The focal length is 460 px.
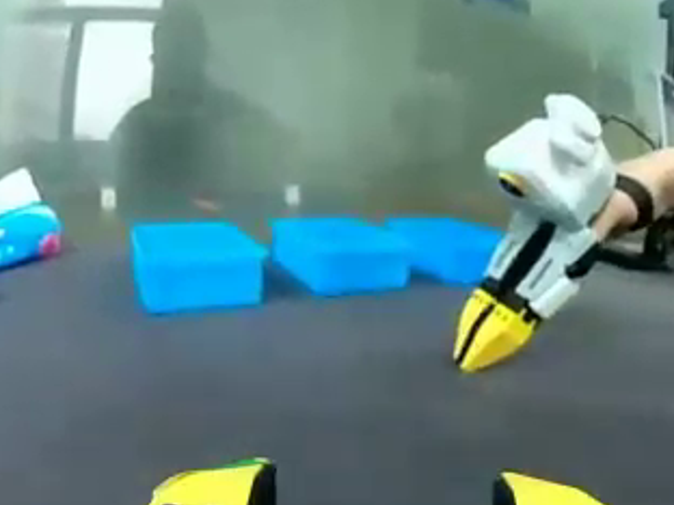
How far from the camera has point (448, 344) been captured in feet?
1.192

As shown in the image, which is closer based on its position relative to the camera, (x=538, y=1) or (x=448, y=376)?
(x=448, y=376)

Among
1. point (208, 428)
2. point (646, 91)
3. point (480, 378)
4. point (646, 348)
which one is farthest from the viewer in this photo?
point (646, 91)

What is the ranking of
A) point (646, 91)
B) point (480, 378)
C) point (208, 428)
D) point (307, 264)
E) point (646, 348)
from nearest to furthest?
point (208, 428) < point (480, 378) < point (646, 348) < point (307, 264) < point (646, 91)

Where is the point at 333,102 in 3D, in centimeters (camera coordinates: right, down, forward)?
(-0.9, -24.5, 72.3)

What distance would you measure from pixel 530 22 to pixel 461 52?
224 mm

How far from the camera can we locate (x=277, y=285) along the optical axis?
19.27 inches

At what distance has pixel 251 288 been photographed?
1.373 ft

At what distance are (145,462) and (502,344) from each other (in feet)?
0.790

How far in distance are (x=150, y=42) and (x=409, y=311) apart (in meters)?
0.517

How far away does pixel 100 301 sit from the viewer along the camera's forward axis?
0.407 m

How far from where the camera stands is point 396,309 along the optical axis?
440 mm

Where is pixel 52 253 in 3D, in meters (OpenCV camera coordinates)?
(-0.370, -0.005, 0.512)

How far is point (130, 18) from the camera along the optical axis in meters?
0.550

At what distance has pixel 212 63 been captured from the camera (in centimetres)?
62.2

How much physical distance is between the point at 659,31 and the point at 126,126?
4.972 ft

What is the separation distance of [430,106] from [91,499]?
79.3 centimetres

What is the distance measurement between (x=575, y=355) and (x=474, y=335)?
0.105 m

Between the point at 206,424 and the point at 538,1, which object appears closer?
the point at 206,424

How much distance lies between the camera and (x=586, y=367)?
32.3 centimetres

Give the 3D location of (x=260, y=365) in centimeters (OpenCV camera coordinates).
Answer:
(-5.5, 7.8, 31.1)

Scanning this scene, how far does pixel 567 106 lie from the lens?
0.269m

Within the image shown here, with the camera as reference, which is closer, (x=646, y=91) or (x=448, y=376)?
(x=448, y=376)
